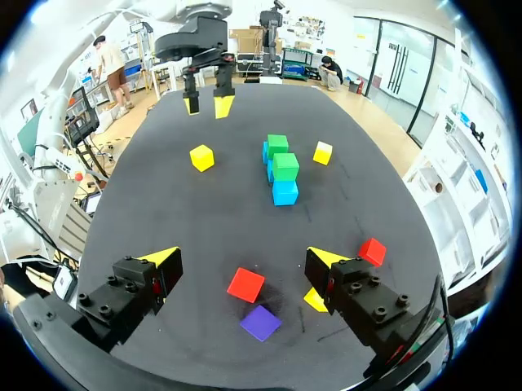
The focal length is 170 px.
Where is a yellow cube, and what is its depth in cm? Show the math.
Pixel: (201, 155)
Opposite edges: (196, 147), (208, 168)
Apparent span = √((208 − 196)² + (168 − 147)²) = 24 px
True span ≈ 4.3 cm
Distance from the camera = focal length × true span ÷ apparent span = 170 × 4.3 ÷ 24 = 30.5 cm
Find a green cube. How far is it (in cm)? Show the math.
Pixel: (285, 167)
Opposite edges: (285, 153), (285, 181)
Apparent span = 181 − 153 = 28 px
True span ≈ 3.9 cm
Distance from the camera = focal length × true span ÷ apparent span = 170 × 3.9 ÷ 28 = 23.7 cm
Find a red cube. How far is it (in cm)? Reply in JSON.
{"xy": [247, 283], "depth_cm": 15.8}
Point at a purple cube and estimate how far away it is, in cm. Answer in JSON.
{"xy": [259, 322], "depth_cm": 13.0}
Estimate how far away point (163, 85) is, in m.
3.068
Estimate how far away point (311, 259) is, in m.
0.093
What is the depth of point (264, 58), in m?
2.007
